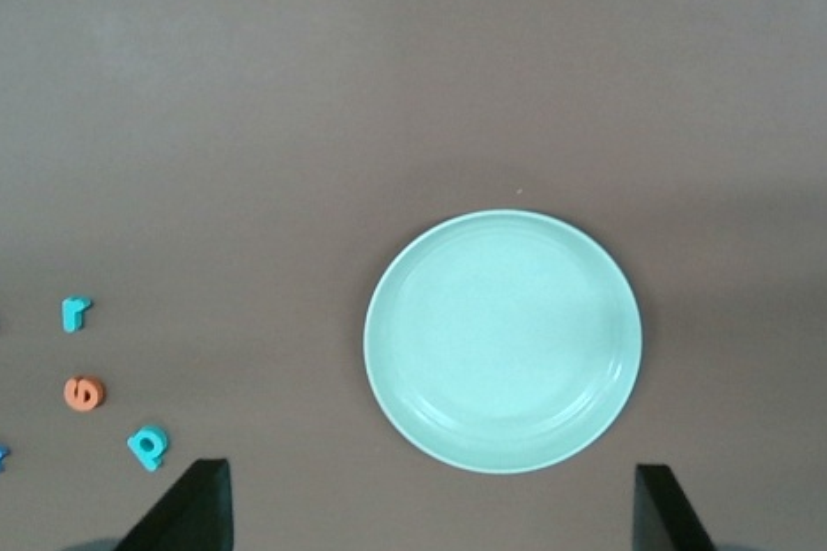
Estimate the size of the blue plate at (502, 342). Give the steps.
True size ≈ 19.7 cm
Edges: (363, 341), (640, 341)
Size in pixels = 640 - 363 = 277 px
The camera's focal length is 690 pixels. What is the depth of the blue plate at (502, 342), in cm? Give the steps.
Distance = focal length · true size / size in pixels = 690 · 19.7 / 277 = 49.1 cm
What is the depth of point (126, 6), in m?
0.47
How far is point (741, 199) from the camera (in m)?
0.49
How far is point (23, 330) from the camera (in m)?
0.51
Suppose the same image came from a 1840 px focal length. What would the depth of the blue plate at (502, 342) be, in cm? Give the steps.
Distance = focal length · true size / size in pixels = 1840 · 19.7 / 277 = 130.9 cm
